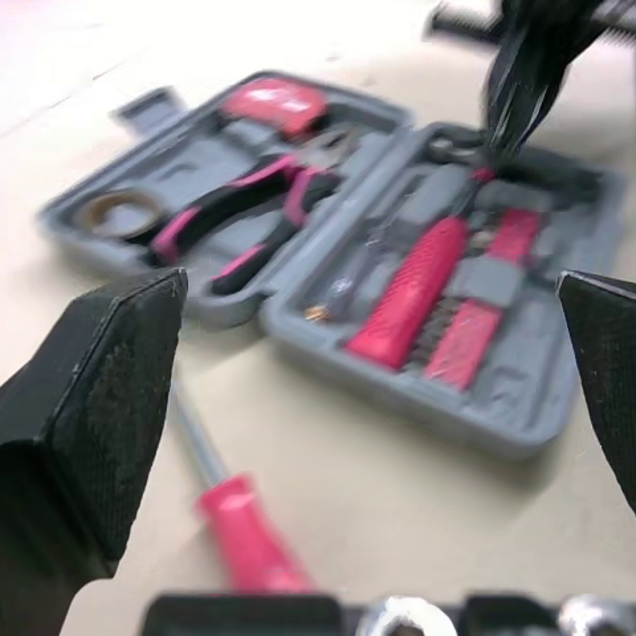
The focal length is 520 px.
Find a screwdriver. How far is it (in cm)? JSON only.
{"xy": [260, 563], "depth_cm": 14.7}
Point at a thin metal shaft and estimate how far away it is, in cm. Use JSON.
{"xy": [212, 471], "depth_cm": 18.3}
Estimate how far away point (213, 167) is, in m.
0.301
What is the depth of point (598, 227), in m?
0.265
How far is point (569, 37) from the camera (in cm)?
24.7
